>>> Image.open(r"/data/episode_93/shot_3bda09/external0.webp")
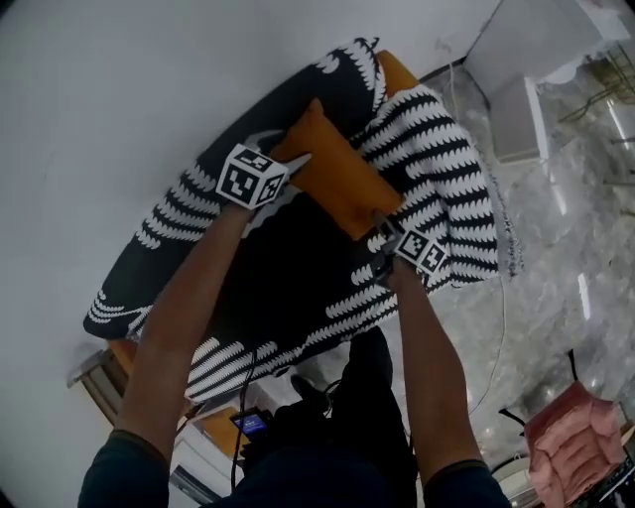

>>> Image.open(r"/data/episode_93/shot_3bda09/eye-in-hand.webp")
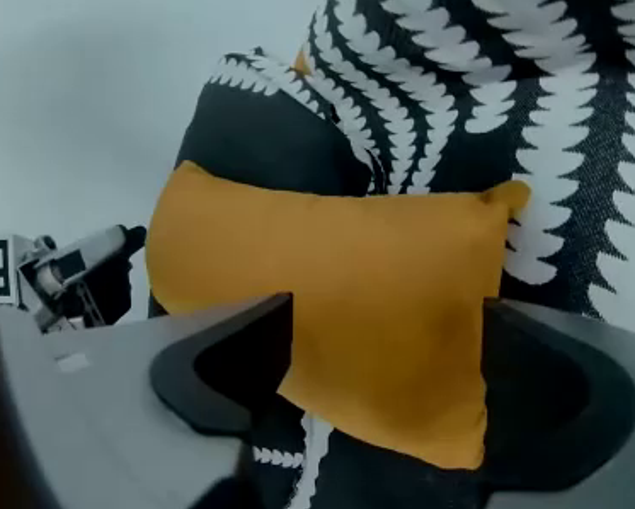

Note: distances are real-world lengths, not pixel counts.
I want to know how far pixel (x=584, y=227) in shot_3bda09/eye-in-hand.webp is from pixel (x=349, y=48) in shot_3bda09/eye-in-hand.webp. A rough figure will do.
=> ~25 centimetres
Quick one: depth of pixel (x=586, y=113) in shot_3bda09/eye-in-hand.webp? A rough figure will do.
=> ~9 centimetres
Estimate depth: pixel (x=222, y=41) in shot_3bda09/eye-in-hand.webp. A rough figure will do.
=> ~35 centimetres
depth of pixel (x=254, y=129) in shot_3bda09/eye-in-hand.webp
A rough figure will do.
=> ~33 centimetres
